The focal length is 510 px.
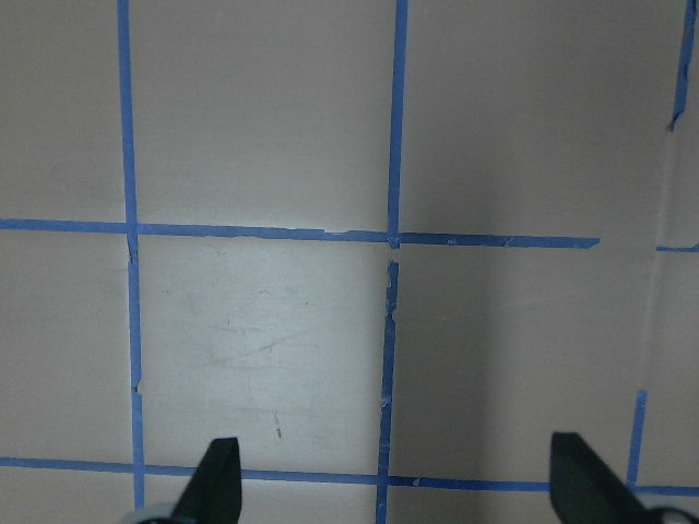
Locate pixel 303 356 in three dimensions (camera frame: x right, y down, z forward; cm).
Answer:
(-4.7, 8.8, 48.0)

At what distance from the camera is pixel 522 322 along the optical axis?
0.47 metres

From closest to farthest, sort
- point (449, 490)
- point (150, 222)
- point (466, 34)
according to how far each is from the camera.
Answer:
1. point (466, 34)
2. point (150, 222)
3. point (449, 490)

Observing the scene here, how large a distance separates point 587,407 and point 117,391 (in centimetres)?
45.1

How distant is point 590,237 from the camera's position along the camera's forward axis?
1.499 ft

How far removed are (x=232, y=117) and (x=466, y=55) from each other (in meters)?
0.21

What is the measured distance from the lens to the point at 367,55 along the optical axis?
0.44m

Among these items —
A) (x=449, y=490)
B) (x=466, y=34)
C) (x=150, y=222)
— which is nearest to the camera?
(x=466, y=34)

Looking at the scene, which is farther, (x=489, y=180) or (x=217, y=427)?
(x=217, y=427)

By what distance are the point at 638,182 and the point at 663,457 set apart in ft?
0.87

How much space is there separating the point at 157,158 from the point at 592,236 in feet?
1.30

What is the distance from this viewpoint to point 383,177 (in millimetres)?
453

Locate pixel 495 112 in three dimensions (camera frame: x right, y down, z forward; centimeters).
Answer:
(12.5, -13.2, 44.3)

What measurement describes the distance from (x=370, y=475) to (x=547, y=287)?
248 mm

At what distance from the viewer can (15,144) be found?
1.497 feet

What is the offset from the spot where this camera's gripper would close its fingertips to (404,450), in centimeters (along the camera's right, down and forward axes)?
(3.8, 12.4, 33.2)

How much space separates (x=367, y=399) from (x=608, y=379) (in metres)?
0.23

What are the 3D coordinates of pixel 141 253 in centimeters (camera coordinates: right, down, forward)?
(-19.5, -1.0, 46.9)

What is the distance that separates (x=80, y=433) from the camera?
0.50 m

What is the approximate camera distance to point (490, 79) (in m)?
0.44

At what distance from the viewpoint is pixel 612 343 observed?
471 millimetres

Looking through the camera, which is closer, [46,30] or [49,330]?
[46,30]

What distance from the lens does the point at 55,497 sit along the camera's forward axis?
0.51 m

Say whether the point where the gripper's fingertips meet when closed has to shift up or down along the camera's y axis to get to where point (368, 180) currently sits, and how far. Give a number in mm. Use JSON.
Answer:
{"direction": "up", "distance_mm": 132}

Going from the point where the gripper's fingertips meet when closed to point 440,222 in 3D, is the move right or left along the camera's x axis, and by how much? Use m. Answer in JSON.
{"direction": "right", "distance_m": 0.067}

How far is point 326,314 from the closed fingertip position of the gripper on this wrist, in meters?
0.32
